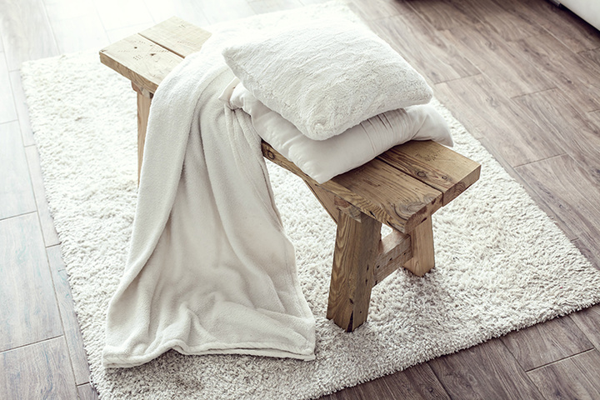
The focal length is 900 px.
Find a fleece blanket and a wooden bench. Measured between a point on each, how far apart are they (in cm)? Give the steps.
Fleece blanket: at (205, 236), depth ≈ 216.2 cm
Wooden bench: at (343, 194), depth ≈ 187.8 cm
Difference across the image ≈ 33.3 cm
Depth difference = 216.2 - 187.8 = 28.4 cm
Distance = √(difference across the image² + depth difference²) = √(33.3² + 28.4²) = 43.8 cm
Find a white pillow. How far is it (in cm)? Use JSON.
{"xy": [344, 143], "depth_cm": 185.8}
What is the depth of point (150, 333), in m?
2.118
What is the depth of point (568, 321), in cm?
219.4
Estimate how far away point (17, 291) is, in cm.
228.4
